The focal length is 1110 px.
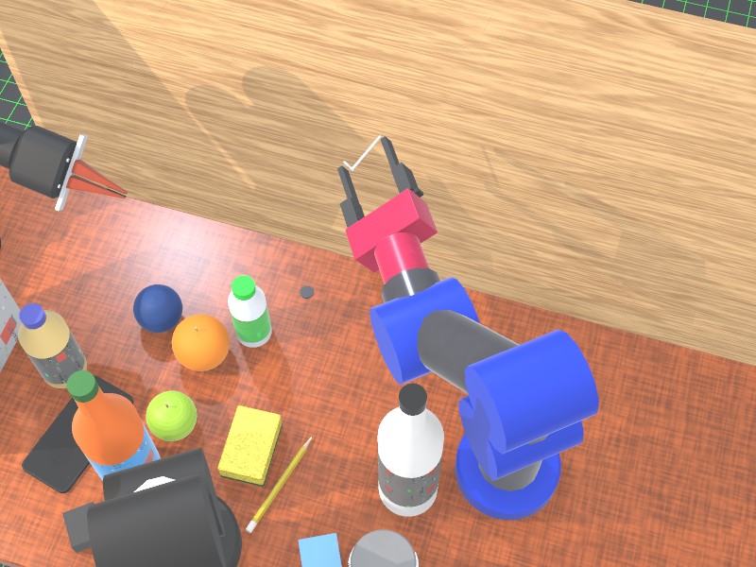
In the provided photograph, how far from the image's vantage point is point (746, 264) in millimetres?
1742

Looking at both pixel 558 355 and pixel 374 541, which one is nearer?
pixel 558 355

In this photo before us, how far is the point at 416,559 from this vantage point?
50.81 inches

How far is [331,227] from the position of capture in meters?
2.044

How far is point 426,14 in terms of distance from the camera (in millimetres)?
1478

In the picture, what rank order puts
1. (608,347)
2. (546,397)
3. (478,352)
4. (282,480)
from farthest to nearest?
(608,347)
(282,480)
(478,352)
(546,397)

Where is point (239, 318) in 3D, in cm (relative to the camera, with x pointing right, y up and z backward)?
(-18.2, -4.7, -145.7)

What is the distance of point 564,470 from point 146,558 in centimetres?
61.0

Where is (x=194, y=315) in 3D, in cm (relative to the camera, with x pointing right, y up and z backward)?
(-24.7, -4.3, -148.9)

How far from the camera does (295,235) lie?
2.114 metres

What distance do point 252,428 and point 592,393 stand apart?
476 mm

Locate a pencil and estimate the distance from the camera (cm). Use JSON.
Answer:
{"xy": [277, 488], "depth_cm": 142.4}

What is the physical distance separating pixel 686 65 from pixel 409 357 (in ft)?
1.693

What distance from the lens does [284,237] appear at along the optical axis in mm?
2133

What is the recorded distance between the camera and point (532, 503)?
54.52 inches

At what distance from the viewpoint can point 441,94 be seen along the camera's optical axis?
1.614m

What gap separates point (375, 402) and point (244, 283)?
24.0 centimetres

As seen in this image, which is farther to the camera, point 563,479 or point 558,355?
point 563,479
